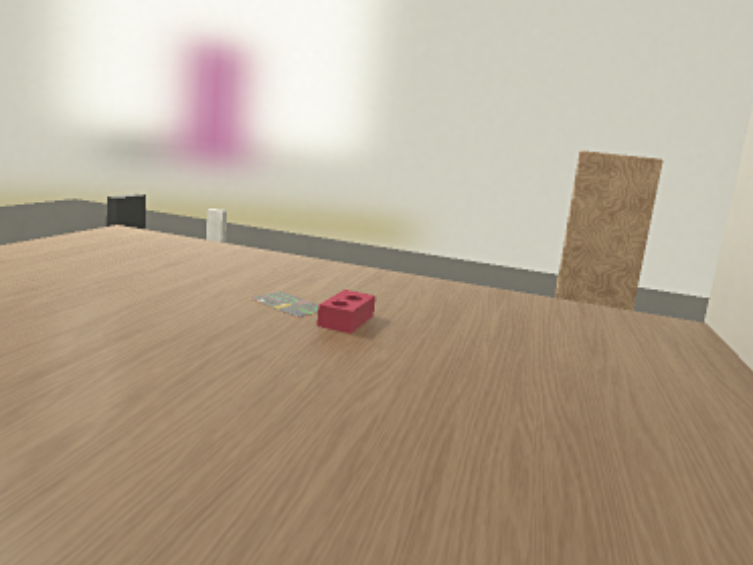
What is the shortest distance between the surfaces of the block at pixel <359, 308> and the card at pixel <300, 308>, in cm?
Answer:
1.3cm
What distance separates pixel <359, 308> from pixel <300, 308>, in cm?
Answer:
8.7cm
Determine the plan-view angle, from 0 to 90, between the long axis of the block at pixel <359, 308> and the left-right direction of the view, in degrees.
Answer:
71 deg
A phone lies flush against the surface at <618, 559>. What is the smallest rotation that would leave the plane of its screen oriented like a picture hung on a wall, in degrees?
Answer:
90 deg
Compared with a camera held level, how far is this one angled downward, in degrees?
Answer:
15 deg
